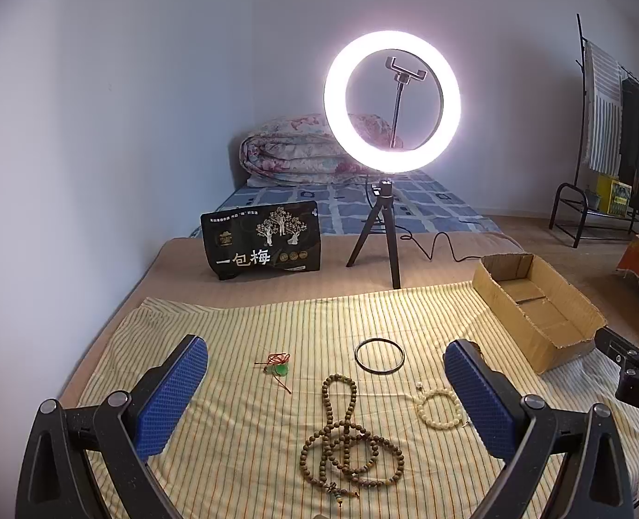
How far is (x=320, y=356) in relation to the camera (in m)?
0.387

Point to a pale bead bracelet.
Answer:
(441,409)

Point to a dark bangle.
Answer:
(379, 356)

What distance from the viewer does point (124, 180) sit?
1.637ft

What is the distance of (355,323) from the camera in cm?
44.3

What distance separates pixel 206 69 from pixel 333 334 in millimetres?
1016

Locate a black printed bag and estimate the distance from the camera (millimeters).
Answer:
(261, 246), 550 millimeters

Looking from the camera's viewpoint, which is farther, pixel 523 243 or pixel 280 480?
pixel 523 243

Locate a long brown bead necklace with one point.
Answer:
(350, 443)

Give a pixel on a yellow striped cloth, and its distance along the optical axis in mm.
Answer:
(253,429), 285 mm

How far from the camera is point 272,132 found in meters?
1.155

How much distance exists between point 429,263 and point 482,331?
0.237 meters

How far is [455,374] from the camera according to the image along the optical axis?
0.095 m

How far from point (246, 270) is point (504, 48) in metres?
2.115

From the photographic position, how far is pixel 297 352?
396 millimetres

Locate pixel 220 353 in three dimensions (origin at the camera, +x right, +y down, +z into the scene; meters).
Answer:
(-0.146, 0.137, 0.387)

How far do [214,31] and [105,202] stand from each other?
2.915 feet

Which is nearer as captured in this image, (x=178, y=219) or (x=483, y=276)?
(x=483, y=276)

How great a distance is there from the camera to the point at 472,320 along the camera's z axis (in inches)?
16.81

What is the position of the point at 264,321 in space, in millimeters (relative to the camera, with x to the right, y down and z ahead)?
(-91, 101, 456)

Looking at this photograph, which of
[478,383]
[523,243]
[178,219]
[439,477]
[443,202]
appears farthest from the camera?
[523,243]

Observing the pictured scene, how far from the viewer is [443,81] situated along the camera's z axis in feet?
1.310

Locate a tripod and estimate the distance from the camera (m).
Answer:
[386,191], 0.508 m
